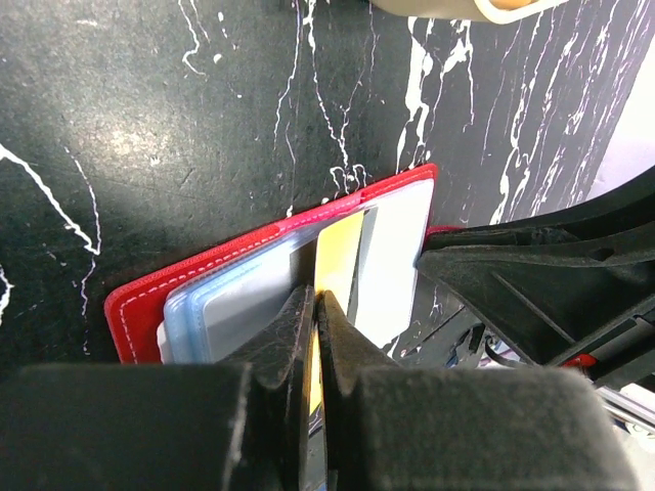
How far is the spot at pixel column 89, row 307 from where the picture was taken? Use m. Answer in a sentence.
From where the picture was taken, the spot at pixel column 89, row 307 is about 0.100 meters away.
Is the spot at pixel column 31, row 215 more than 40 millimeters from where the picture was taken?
yep
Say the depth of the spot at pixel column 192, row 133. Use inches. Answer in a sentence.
From where the picture was taken, the spot at pixel column 192, row 133 is about 4.0 inches away.
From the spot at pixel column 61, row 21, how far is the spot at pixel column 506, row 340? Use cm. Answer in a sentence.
The vector from the spot at pixel column 61, row 21 to the spot at pixel column 506, row 340 has a length of 20.6 centimeters.
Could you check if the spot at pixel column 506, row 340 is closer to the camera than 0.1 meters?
nope
